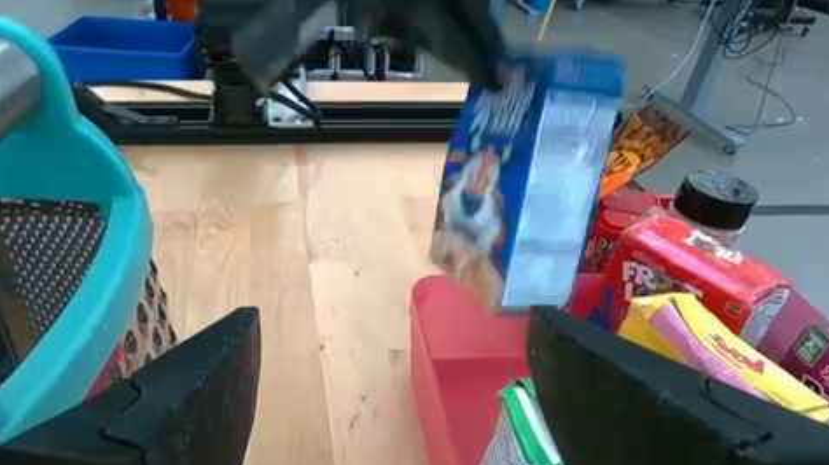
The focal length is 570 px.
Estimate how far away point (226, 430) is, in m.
0.085
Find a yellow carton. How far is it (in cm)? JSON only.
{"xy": [670, 324], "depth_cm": 24.1}
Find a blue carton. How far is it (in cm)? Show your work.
Location: (534, 130)
Opposite edges: (487, 303), (554, 52)
Apparent size = sqrt((554 - 487)^2 + (303 - 52)^2) = 260 px
Actual size ≈ 11.4 cm
Depth = focal length * actual size / apparent size = 570 * 11.4 / 260 = 25.0 cm
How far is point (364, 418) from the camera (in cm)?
34.7
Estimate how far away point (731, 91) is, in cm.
318.2
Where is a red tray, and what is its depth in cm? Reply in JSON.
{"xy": [467, 341], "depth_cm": 37.6}
